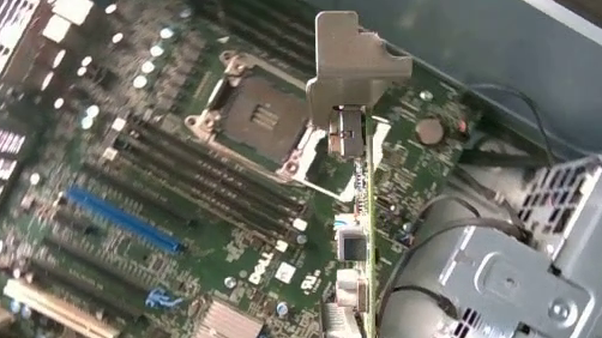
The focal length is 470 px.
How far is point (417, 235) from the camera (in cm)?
36.1
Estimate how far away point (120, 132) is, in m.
0.342
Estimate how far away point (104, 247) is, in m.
0.353
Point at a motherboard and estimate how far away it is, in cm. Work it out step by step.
Location: (174, 235)
Edges: (49, 116), (388, 274)
Span in pixels = sqrt((388 - 49)**2 + (274 - 116)**2) = 374 px
Physical span ~ 28.1 cm
Depth = focal length * physical span / span in pixels = 470 * 28.1 / 374 = 35.3 cm
